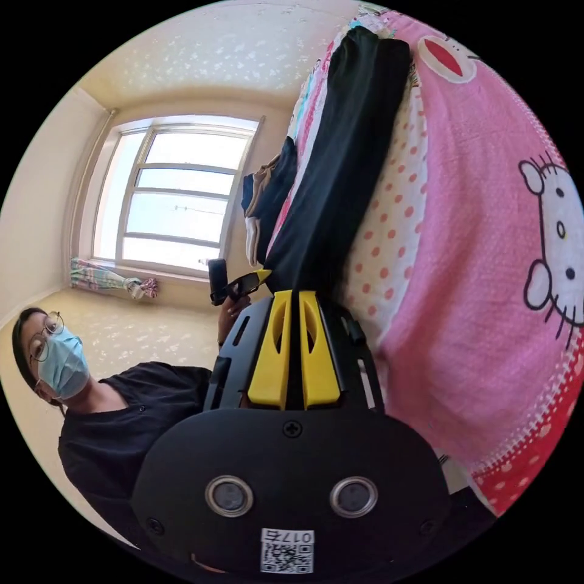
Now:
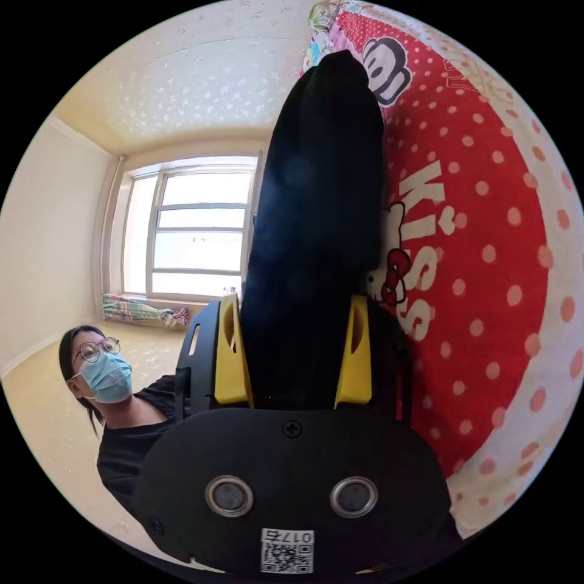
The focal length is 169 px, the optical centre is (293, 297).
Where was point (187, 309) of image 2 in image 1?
[155, 281]
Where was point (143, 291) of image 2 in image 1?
[113, 257]
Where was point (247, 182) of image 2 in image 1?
[242, 147]
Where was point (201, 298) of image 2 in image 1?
[173, 270]
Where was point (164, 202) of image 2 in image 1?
[148, 160]
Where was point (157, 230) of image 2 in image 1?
[135, 190]
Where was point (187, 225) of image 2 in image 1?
[168, 186]
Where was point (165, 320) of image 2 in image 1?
[131, 291]
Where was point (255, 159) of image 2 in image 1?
[255, 124]
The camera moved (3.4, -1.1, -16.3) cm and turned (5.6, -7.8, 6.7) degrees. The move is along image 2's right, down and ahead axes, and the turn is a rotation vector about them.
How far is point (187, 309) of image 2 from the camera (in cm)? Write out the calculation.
Same point in image 1: (155, 281)
Lens distortion: too large to triangulate
Depth ≈ 179.1 cm
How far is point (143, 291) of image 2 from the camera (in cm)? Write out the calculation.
Same point in image 1: (113, 257)
Lens distortion: too large to triangulate
Depth ≈ 187.6 cm
